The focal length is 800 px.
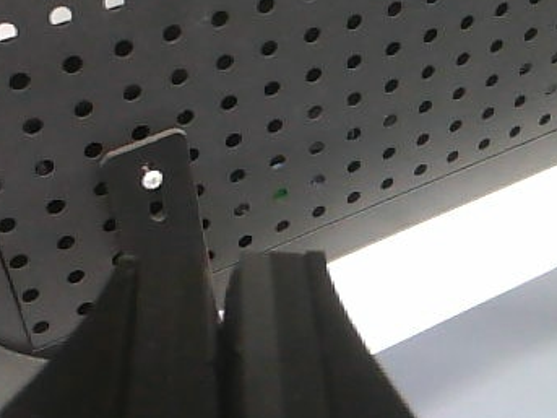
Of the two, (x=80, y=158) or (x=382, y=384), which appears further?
(x=80, y=158)

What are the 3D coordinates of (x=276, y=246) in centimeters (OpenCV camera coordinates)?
(-0.1, 1.4, 31.4)

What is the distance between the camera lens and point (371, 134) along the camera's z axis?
301 mm

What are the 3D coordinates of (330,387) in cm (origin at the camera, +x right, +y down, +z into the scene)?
(0.5, 1.8, 8.5)

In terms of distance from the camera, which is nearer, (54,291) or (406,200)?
(54,291)

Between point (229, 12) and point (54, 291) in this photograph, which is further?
point (54, 291)

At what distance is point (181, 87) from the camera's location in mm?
249

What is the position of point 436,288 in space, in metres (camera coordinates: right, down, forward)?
(0.063, 0.032, 0.339)

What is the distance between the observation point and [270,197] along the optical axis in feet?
0.972

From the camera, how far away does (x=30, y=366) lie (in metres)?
0.287

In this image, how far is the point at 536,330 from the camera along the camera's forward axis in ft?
4.494

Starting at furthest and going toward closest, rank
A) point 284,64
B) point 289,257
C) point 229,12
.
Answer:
point 284,64
point 229,12
point 289,257

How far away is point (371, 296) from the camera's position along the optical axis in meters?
0.331

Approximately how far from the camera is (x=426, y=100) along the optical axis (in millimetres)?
304

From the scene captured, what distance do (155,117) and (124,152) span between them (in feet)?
0.048

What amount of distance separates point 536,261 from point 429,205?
5.3 centimetres

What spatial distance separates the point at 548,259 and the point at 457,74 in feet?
0.337

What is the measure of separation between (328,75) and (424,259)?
0.104m

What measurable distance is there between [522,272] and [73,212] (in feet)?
0.644

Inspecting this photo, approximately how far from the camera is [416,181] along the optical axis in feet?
1.085

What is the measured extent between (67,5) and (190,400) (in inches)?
6.38

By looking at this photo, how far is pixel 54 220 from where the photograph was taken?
0.256 meters

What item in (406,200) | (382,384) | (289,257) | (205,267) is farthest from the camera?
(406,200)
